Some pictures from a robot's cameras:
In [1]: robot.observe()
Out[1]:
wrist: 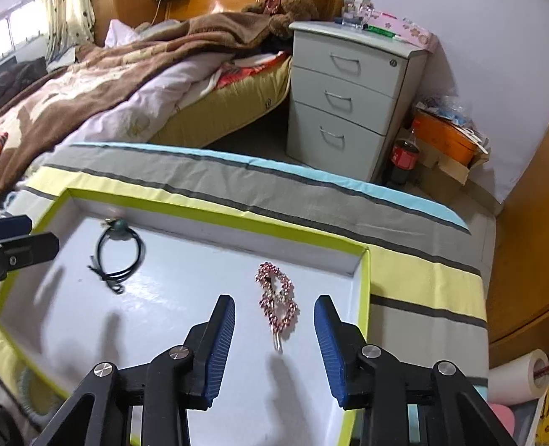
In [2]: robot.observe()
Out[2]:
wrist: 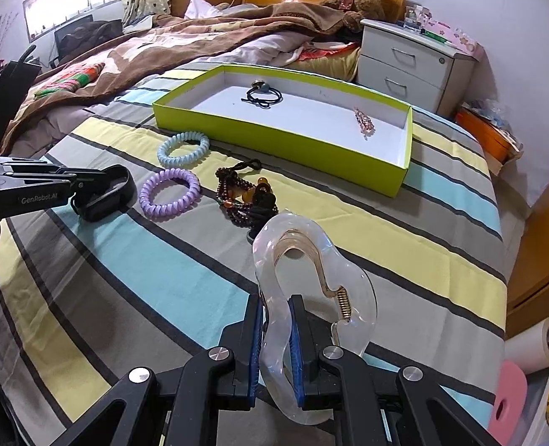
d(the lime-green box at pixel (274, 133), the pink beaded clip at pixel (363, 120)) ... 132 mm
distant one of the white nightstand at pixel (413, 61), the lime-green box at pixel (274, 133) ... The white nightstand
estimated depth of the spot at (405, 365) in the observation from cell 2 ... 123 mm
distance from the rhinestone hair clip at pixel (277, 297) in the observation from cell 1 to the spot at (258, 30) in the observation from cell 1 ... 1022 mm
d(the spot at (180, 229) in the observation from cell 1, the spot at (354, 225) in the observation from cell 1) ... 143 mm
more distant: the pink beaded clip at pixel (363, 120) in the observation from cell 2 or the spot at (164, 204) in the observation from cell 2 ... The pink beaded clip at pixel (363, 120) in the observation from cell 2
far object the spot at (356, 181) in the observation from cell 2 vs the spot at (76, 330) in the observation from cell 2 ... The spot at (356, 181) in the observation from cell 2
